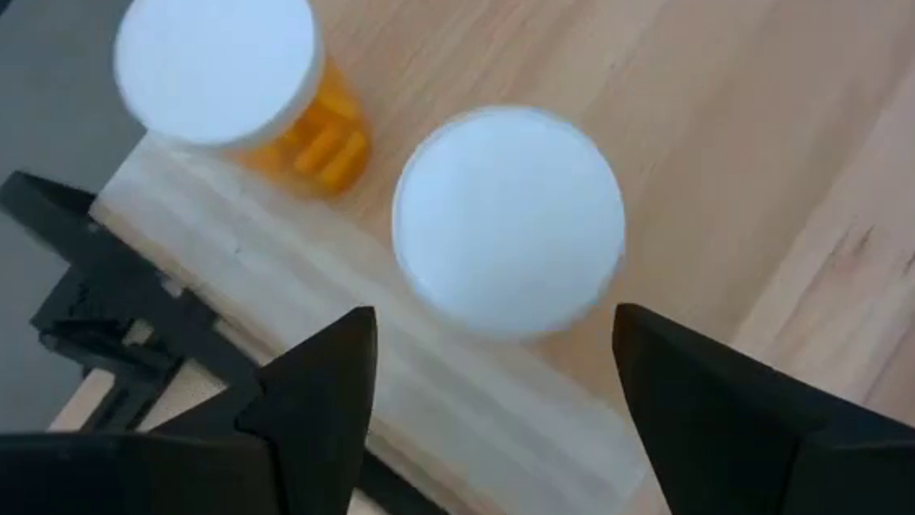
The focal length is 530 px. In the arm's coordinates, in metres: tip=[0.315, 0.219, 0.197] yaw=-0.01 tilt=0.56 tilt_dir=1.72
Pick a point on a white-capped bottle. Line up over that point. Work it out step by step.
White-capped bottle: at (510, 219)
Where the gripper would land: (495, 330)
Offset right in the picture ≈ 0.004 m
Offset up in the picture ≈ 0.020 m
Picture right, in the arm's axes = (cos(yaw), sin(yaw)) = (cos(-0.01), sin(-0.01)) = (1.000, -0.010)
Picture up, in the arm's axes = (-sin(yaw), cos(yaw)) = (0.010, 1.000)
Move = offset right × picture right + offset up × picture up = 0.004 × (1.000, -0.010) + 0.020 × (0.010, 1.000) = (0.004, 0.020) m
Target = tip + move = (0.315, 0.219) + (0.004, 0.020) = (0.319, 0.239) m
Distance to move = √(0.004² + 0.020²) = 0.02040 m
Already lined up (within 0.02 m)? 0.02040 ≥ 0.02, so no
